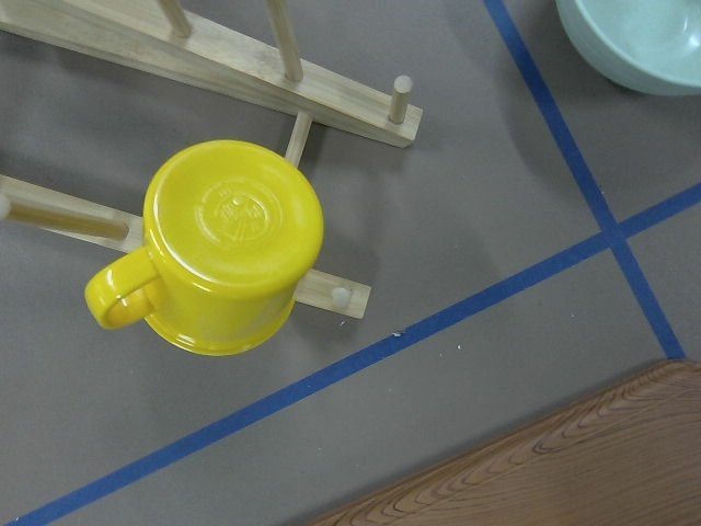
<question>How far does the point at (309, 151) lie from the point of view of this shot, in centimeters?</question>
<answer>Its depth is about 29.4 cm.</answer>
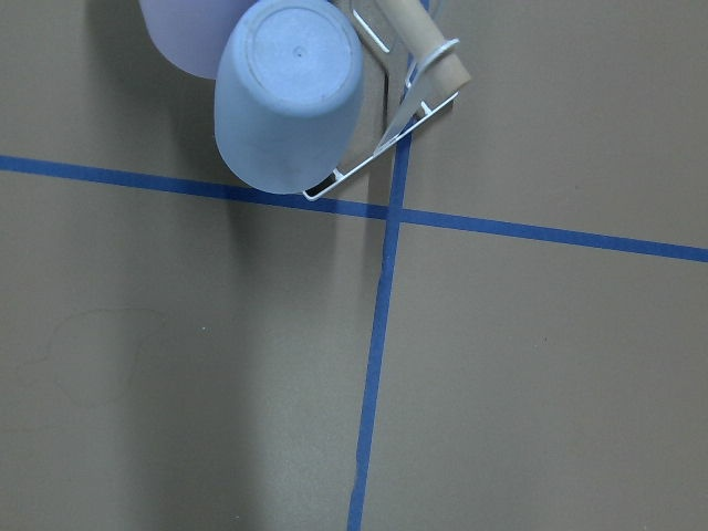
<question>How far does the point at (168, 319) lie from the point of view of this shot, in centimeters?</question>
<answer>Its depth is about 36.1 cm.</answer>
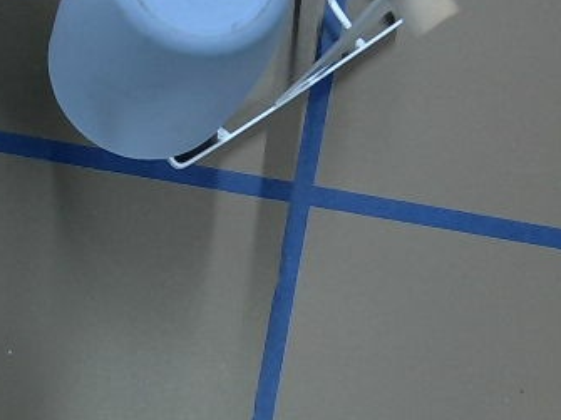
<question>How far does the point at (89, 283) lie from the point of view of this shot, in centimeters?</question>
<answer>Its depth is about 35.9 cm.</answer>
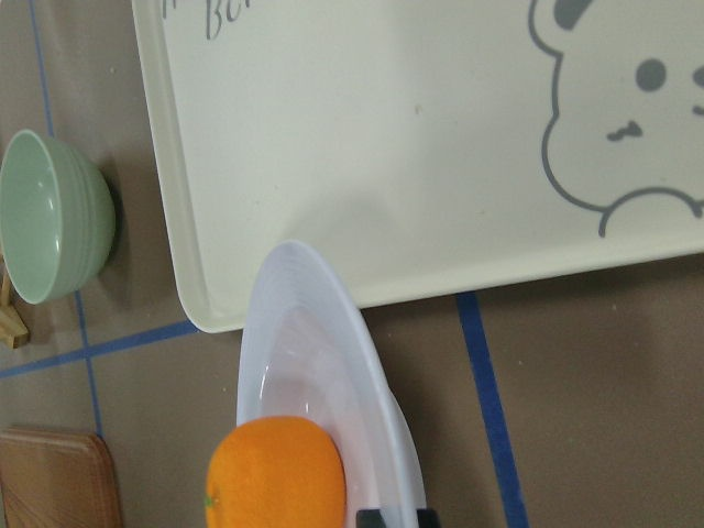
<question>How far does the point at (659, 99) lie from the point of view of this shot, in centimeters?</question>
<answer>Its depth is about 17.0 cm.</answer>
